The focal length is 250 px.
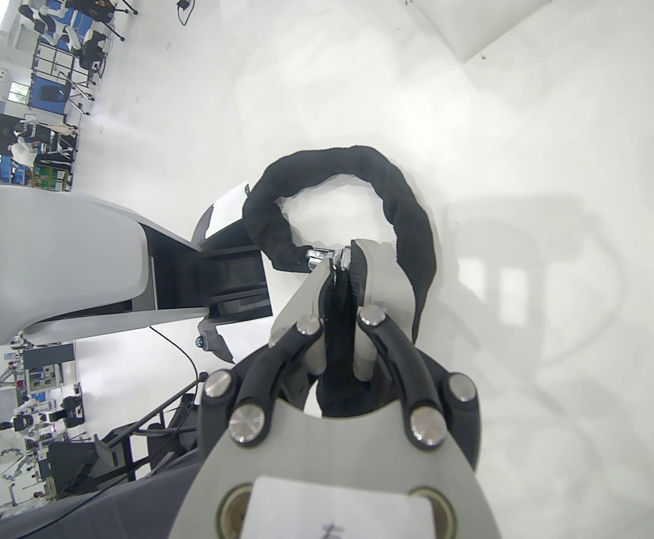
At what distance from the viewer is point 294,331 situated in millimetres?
82

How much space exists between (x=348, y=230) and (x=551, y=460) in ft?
0.596

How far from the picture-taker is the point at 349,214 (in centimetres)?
19.2

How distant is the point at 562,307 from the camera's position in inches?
4.73

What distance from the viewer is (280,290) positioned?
23.3cm

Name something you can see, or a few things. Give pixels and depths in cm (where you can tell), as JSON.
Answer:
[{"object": "lock", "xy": [409, 210], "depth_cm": 14.9}, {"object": "shiny metal barrel", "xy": [321, 253]}]

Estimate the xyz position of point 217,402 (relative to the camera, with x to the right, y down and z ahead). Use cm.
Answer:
(-3.2, 4.0, 6.5)

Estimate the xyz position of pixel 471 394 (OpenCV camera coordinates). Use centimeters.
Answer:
(3.9, 3.9, 6.8)

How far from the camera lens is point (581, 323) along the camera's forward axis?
0.115 m

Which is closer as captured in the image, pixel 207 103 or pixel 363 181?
pixel 363 181

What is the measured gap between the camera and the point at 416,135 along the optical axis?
16.2cm

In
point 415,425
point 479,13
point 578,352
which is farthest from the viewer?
point 479,13

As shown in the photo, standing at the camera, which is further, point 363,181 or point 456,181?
point 363,181

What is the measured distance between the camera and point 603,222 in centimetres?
11.1

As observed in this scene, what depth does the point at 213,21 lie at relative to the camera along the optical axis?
173.9 centimetres

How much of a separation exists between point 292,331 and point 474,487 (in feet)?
0.196

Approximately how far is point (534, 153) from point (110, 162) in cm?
368.8

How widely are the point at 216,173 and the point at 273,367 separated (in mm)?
1816
